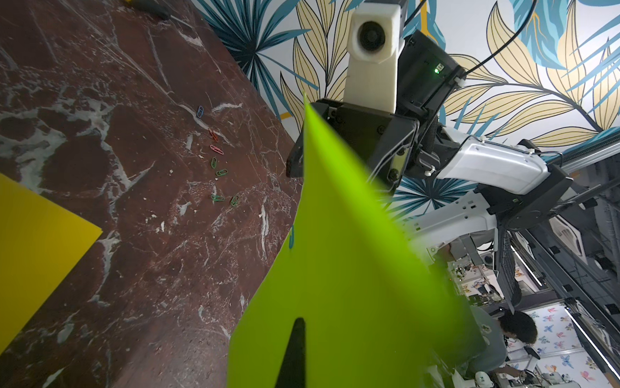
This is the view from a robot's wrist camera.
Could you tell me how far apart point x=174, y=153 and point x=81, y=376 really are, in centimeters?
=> 24.4
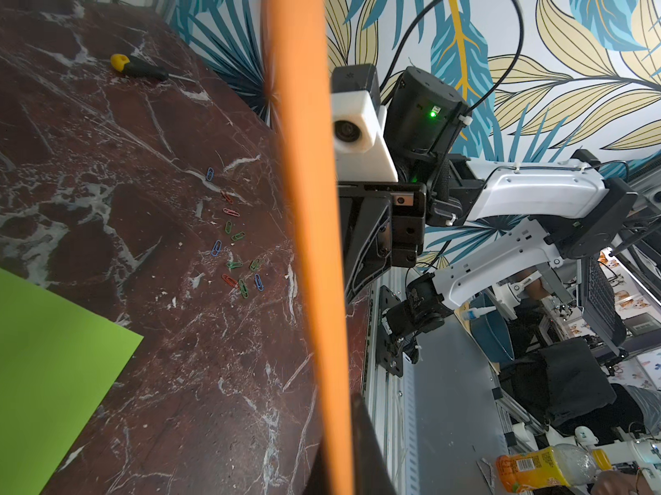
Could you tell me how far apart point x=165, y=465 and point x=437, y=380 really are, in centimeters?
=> 55.7
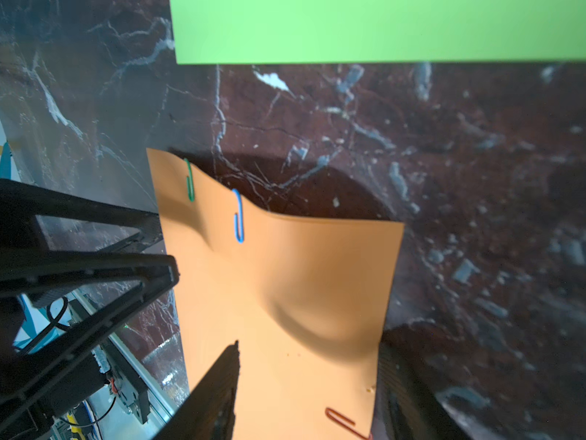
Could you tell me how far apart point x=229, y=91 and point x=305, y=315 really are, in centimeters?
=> 9.4
